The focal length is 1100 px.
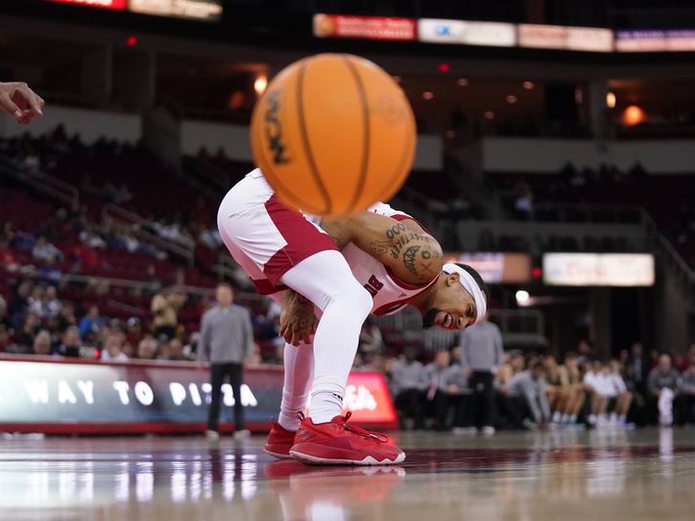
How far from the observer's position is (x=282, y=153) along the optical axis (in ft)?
12.8

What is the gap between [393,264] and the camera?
4.66 metres

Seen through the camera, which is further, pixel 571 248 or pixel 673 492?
pixel 571 248

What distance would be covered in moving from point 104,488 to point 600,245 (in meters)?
28.3

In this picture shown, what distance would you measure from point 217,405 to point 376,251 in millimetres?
7599

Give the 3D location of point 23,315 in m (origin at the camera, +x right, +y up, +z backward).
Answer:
(-4.57, -0.77, -15.56)

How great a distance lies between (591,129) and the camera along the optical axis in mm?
36220

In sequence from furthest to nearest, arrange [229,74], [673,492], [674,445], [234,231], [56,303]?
1. [229,74]
2. [56,303]
3. [674,445]
4. [234,231]
5. [673,492]

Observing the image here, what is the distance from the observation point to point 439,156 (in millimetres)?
35074

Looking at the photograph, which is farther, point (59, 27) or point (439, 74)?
point (439, 74)

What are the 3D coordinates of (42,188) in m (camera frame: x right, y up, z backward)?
(-6.67, 1.58, -24.13)

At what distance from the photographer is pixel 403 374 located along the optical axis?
19192mm

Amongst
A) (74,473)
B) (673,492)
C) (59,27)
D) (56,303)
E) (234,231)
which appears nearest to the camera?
(673,492)

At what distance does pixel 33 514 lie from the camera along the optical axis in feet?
8.31

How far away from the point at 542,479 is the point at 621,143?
34005mm

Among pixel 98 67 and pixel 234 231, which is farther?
pixel 98 67

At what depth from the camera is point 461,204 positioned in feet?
101

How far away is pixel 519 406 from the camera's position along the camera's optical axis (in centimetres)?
1876

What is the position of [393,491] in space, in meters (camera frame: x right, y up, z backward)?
(0.13, -0.64, -3.07)

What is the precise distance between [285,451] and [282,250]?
1084mm

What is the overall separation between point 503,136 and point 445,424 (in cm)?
1953

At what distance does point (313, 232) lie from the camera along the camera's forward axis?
462 cm

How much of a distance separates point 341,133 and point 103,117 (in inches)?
1045
